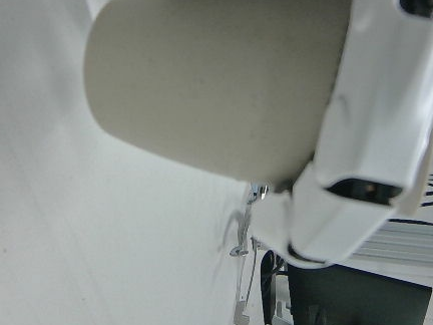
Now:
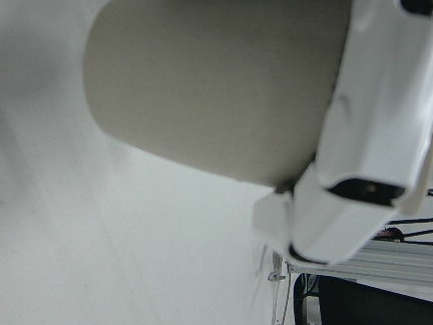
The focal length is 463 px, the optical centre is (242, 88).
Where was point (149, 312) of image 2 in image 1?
[87, 284]
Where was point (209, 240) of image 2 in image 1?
[164, 211]
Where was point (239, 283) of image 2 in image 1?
[198, 258]
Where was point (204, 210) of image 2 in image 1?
[158, 178]
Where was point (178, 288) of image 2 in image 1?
[125, 260]
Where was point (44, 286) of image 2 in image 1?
out of view
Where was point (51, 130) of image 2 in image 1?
out of view
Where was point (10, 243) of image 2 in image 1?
out of view
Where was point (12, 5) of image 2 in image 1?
out of view
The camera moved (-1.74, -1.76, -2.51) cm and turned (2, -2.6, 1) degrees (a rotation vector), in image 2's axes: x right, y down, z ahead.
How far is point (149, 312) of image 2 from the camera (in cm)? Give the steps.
Match in image 1: (87, 284)
Lens distortion: small
With the camera's turn undone = (87, 284) rotated by (-2, 2.6, -1) degrees = (111, 303)
Shift in x = 111 − 149 = -38 px
Pixels from centre = 111 − 242 = -131 px
Depth = (focal length × move right − pixels from centre × move ahead) / shift = (463 × (-1.74) − (-131) × (-2.51)) / (-38) = (-805.62 − 328.81) / (-38) = -1134.43 / (-38) = 29.9 cm
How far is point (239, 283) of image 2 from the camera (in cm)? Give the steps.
Match in image 1: (198, 258)
Lens distortion: small
With the camera's turn undone = (198, 258) rotated by (-2, 2.6, -1) degrees = (222, 277)
Shift in x = 222 − 239 = -17 px
Pixels from centre = 222 − 242 = -20 px
Depth = (focal length × move right − pixels from centre × move ahead) / shift = (463 × (-1.74) − (-20) × (-2.51)) / (-17) = (-805.62 − 50.2) / (-17) = -855.82 / (-17) = 50.3 cm
